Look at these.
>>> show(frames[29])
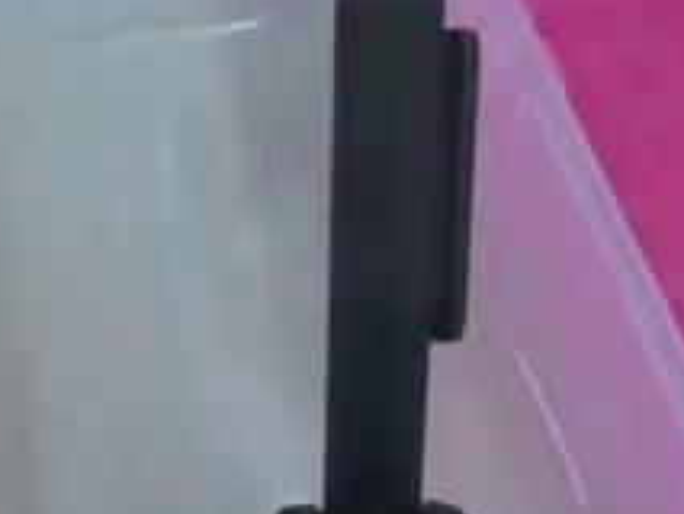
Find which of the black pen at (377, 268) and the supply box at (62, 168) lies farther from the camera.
the supply box

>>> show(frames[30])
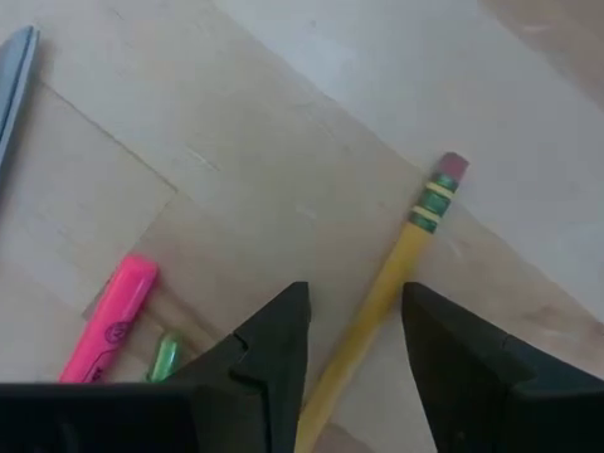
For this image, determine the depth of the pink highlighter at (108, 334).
105 mm

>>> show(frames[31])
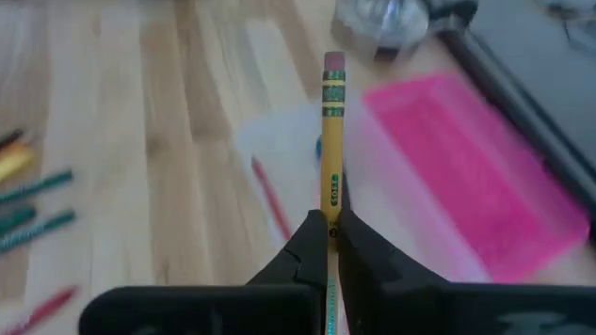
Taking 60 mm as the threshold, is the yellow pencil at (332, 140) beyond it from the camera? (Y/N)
Y

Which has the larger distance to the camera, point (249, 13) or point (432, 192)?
point (249, 13)

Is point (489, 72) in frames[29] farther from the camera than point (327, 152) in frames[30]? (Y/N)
Y

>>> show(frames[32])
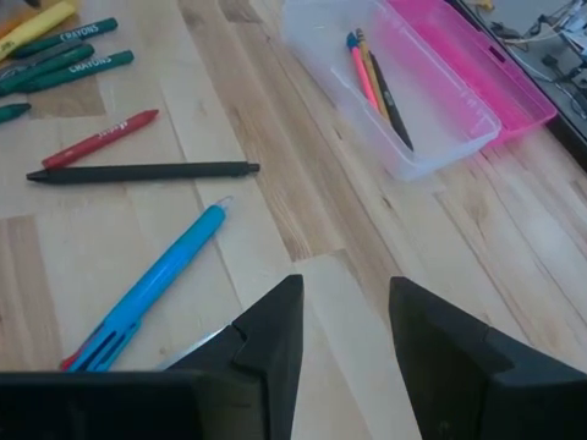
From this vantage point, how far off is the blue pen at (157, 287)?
222 mm

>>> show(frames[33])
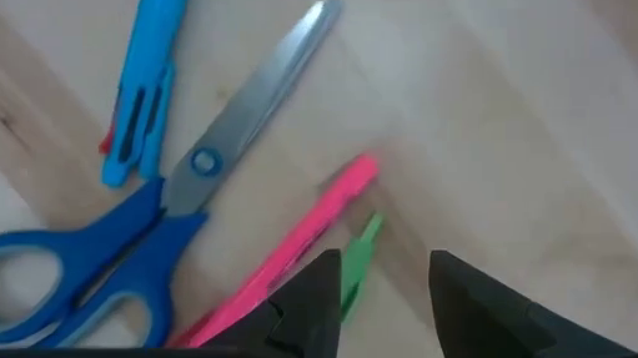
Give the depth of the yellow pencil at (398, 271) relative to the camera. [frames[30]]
106 mm

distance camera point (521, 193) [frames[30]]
104 mm

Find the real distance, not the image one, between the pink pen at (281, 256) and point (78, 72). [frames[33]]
104 mm

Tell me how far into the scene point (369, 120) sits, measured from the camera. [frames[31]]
303 mm

